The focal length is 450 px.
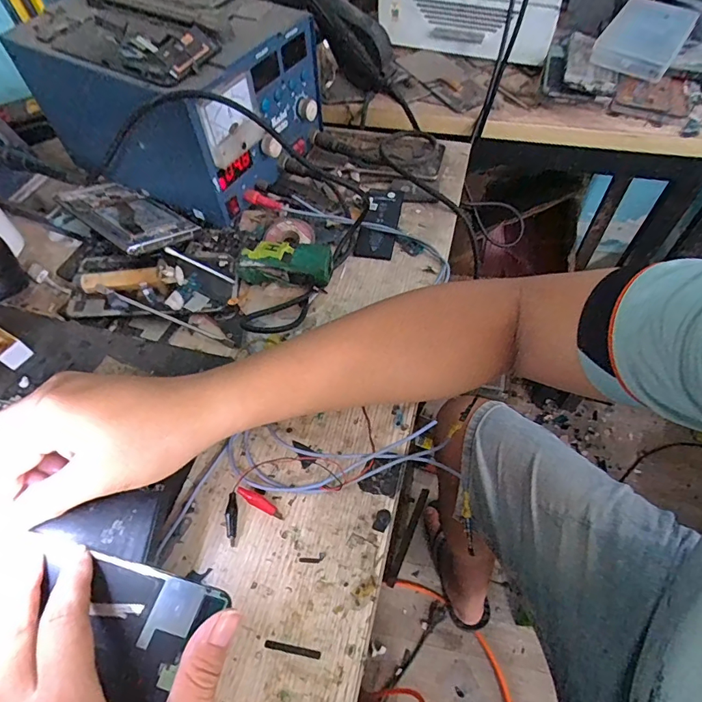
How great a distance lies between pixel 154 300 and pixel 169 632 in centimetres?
27.9

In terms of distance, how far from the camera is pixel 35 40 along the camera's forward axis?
1.447 ft

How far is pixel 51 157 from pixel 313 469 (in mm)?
528

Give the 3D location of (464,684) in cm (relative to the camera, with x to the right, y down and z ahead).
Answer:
(22.8, 66.5, 84.2)

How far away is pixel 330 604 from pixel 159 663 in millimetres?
105

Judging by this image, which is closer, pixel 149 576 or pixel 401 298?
pixel 149 576

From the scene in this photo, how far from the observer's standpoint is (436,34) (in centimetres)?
69.9

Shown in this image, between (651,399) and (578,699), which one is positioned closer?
(651,399)

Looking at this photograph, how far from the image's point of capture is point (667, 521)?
502 millimetres

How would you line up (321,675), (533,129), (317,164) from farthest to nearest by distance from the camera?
(533,129) > (317,164) > (321,675)

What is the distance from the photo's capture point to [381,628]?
0.91 m

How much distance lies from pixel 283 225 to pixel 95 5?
0.27 metres

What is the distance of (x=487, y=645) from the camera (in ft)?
2.88

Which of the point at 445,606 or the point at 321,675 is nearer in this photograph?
the point at 321,675

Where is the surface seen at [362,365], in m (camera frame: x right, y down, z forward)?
(0.009, 0.011, 0.319)

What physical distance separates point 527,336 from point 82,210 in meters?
0.44

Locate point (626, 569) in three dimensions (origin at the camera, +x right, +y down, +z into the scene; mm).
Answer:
(302, 239, 462)

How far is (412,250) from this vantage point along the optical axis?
0.47 metres

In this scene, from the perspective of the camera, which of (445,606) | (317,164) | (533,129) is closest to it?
(317,164)

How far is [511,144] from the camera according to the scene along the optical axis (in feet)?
2.10

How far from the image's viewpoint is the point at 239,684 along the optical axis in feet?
0.88

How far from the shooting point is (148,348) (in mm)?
390

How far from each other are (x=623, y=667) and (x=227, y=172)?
2.074 feet
